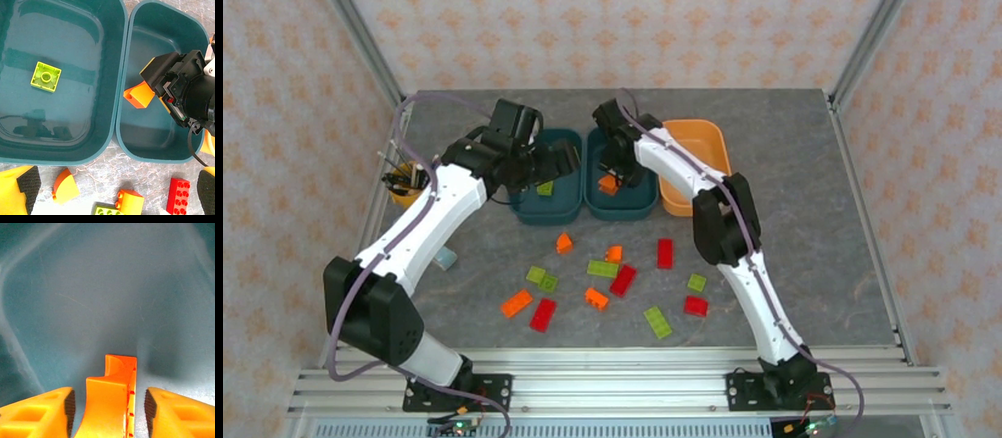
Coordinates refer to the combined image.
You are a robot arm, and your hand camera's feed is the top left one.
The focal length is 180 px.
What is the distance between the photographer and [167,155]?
0.290m

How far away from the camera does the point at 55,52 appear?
0.896 ft

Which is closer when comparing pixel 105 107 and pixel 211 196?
pixel 211 196

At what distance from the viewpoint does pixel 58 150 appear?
0.253m

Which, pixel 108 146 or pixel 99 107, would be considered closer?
pixel 99 107

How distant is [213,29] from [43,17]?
378 mm

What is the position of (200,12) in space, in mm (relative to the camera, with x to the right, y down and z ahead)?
(212, -218, 396)

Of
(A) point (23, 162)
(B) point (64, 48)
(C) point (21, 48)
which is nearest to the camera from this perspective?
(A) point (23, 162)

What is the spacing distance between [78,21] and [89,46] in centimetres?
4.2

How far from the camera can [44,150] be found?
0.796 ft

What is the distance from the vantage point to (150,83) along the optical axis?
9.15 inches

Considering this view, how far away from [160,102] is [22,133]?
238 millimetres

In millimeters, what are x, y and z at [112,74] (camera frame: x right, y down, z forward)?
(8, -46, 254)

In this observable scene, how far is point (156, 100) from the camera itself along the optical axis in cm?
33.5

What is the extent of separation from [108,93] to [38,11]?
0.519 ft

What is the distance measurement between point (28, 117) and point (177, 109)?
20.2 cm

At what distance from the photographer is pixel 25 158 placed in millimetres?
197

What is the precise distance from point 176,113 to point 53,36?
210 millimetres

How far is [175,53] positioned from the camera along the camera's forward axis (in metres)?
0.237

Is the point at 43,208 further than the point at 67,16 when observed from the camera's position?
No

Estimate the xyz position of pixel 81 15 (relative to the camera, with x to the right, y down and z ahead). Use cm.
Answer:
(-4.1, -14.7, 28.8)

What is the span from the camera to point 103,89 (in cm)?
27.7

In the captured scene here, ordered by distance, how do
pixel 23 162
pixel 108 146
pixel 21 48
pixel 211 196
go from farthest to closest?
pixel 108 146 > pixel 21 48 > pixel 23 162 > pixel 211 196
